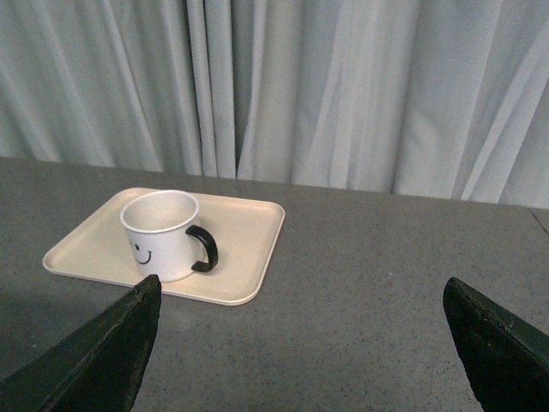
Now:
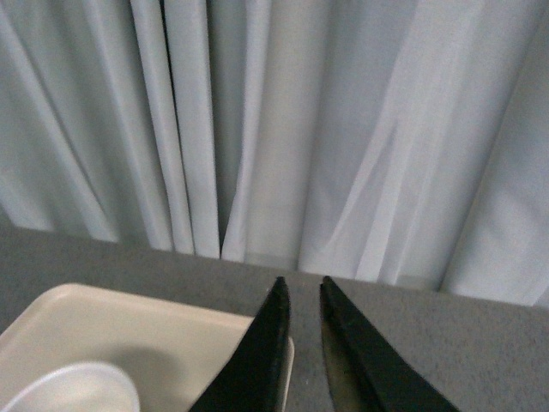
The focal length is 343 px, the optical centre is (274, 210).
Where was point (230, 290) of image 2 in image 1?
[243, 193]
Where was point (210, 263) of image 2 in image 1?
[229, 181]
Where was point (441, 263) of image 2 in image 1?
[389, 175]
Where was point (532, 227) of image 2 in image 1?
[434, 133]
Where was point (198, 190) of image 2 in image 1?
[222, 124]
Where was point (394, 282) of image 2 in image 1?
[356, 187]
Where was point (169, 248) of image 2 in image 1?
[200, 173]
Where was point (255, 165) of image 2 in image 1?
[259, 103]
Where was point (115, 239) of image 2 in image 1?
[161, 169]
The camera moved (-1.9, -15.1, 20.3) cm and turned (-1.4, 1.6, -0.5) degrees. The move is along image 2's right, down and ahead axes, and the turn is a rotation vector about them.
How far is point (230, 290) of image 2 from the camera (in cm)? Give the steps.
Match in image 1: (243, 193)
Lens distortion: small
Corrected for the turn = (243, 193) rotated by (1.4, -1.6, 0.5) degrees = (233, 184)
Shift in y = 184 - 290 = -106 px
Pixels from centre = 184 - 210 = -26 px
Depth = (focal length × move down - pixels from centre × move ahead) / shift = (343 × (-15.1) - (-26) × 20.3) / (-106) = (-5179.3 - (-527.8)) / (-106) = -4651.5 / (-106) = 43.9 cm
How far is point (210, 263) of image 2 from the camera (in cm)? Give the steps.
Match in image 1: (229, 181)
Lens distortion: small
Corrected for the turn = (229, 181) rotated by (1.4, -1.6, 0.5) degrees = (219, 172)
Shift in y = 172 - 263 = -91 px
Pixels from centre = 172 - 210 = -38 px
Depth = (focal length × move down - pixels from centre × move ahead) / shift = (343 × (-15.1) - (-38) × 20.3) / (-91) = (-5179.3 - (-771.4)) / (-91) = -4407.9 / (-91) = 48.4 cm
